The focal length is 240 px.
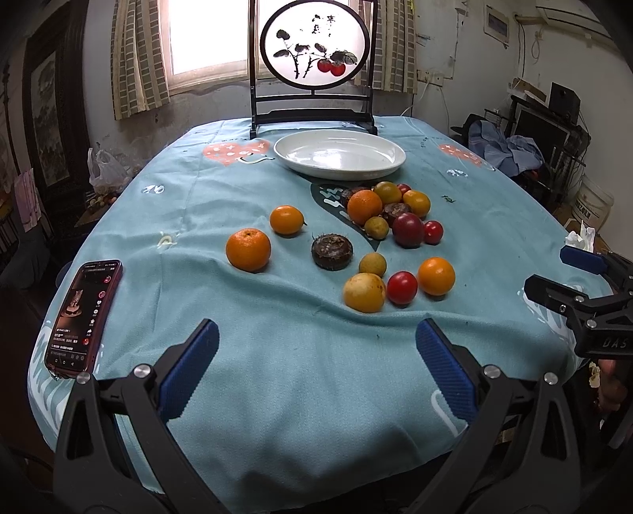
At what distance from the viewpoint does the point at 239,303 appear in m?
0.212

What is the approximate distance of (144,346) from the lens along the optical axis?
6.43 inches

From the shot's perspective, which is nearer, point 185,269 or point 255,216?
point 185,269

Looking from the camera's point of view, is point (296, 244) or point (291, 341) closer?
point (291, 341)

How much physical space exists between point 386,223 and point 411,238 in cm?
3.5

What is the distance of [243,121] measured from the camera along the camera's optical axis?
729 millimetres

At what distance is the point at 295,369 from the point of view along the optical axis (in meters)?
0.161

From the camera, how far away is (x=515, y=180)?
83.3cm

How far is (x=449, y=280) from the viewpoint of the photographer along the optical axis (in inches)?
8.10

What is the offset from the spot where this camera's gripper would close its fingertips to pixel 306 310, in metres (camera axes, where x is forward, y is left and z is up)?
(0.076, 0.009, -0.017)

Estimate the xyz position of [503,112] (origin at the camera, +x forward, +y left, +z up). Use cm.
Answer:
(112.4, -132.6, 98.4)

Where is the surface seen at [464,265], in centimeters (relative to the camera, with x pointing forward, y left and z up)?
(25.1, -17.6, -1.8)

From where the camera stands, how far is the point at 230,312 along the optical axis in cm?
20.4

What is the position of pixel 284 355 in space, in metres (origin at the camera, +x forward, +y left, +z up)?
(0.171, 0.024, -0.079)

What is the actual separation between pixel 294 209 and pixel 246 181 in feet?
0.507

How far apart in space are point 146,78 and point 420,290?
1.418 m

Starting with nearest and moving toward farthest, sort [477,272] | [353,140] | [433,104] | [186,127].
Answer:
[477,272], [353,140], [186,127], [433,104]

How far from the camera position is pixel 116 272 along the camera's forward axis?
215 mm

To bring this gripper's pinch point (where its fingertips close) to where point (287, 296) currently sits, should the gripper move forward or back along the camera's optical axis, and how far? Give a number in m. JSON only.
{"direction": "forward", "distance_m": 0.081}

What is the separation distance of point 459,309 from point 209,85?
4.569 ft

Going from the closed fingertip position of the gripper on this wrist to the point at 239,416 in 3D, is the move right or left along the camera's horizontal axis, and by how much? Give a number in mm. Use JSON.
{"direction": "left", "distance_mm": 51}

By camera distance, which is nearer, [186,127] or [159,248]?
[159,248]

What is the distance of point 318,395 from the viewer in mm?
143

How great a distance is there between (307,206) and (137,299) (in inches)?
9.83

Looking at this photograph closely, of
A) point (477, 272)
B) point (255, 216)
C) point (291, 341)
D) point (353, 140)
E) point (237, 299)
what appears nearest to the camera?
point (291, 341)

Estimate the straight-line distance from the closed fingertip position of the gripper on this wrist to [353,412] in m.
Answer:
0.076

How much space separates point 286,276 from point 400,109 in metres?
1.369
